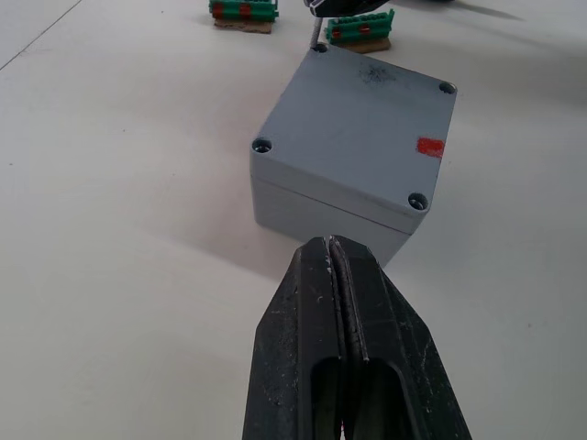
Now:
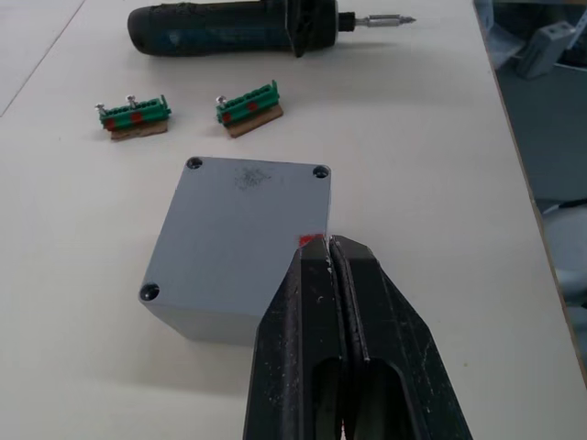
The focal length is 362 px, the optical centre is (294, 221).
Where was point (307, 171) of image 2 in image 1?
[434, 84]
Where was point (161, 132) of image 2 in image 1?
[265, 32]
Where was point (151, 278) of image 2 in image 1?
[265, 134]
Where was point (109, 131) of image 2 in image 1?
[214, 17]
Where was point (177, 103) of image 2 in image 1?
[285, 10]
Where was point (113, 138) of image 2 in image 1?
[216, 25]
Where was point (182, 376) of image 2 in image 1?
[248, 253]
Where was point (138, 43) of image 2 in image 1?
out of view
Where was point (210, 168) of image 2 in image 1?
[334, 57]
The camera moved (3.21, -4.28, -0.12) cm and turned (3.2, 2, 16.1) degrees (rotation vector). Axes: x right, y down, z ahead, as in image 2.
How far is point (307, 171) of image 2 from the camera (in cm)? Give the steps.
In image 1: (434, 84)
Lens distortion: small
With the camera's turn undone = (434, 84) rotated by (-3.2, -2, -16.1) degrees = (378, 77)
Parallax in y = 77 - 171 = -94 px
Pixels from centre = 77 - 221 = -144 px
Depth = (focal length × move down - pixels from centre × move ahead) / parallax = (362 × (-4.28) - (-144) × (-0.12)) / (-94) = (-1549.36 - 17.28) / (-94) = -1566.64 / (-94) = 16.7 cm
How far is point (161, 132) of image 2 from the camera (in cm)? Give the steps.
In image 1: (265, 32)
Lens distortion: small
With the camera's turn undone = (265, 32) rotated by (-3.2, -2, -16.1) degrees = (206, 72)
Parallax in y = 72 - 132 = -60 px
Pixels from centre = 72 - 221 = -149 px
Depth = (focal length × move down - pixels from centre × move ahead) / parallax = (362 × (-4.28) - (-149) × (-0.12)) / (-60) = (-1549.36 - 17.88) / (-60) = -1567.24 / (-60) = 26.1 cm
